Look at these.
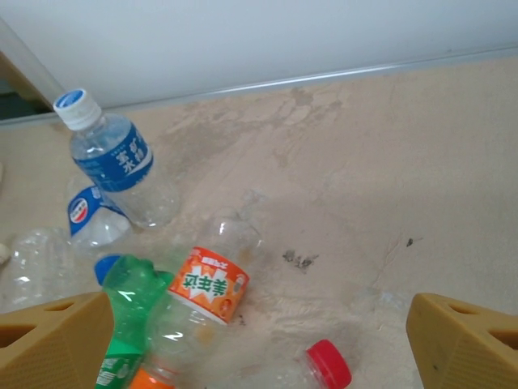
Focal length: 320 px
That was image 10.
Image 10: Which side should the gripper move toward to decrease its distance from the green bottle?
left
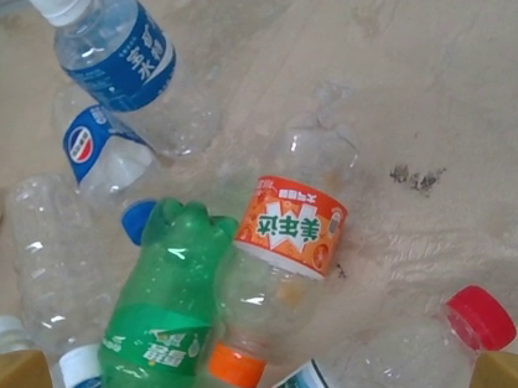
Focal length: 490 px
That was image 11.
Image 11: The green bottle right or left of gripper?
left
